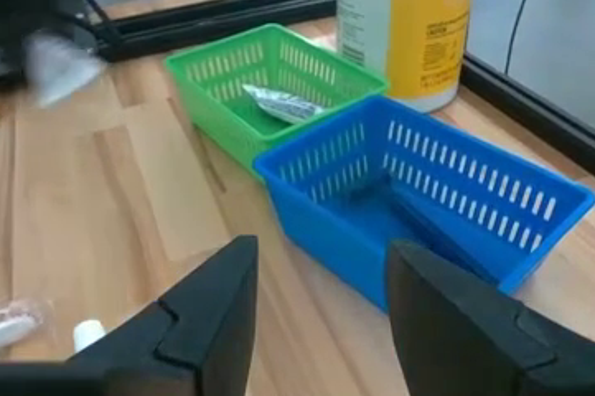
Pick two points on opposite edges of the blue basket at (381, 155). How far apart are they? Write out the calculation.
Physical size ~ 15.6 cm
Opposite edges: (269, 150), (535, 270)
Apparent size = sqrt((535 - 269)**2 + (270 - 150)**2) = 292 px
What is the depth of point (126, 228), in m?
0.356
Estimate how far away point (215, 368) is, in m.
0.067
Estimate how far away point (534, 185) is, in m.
0.295
